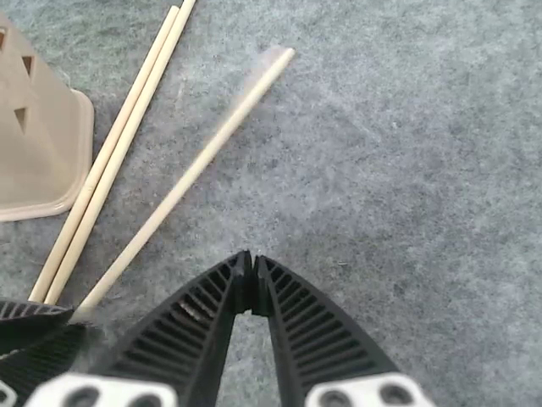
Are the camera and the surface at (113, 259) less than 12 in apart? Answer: yes
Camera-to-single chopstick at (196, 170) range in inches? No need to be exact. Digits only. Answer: 8
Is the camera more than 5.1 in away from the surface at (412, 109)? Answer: yes
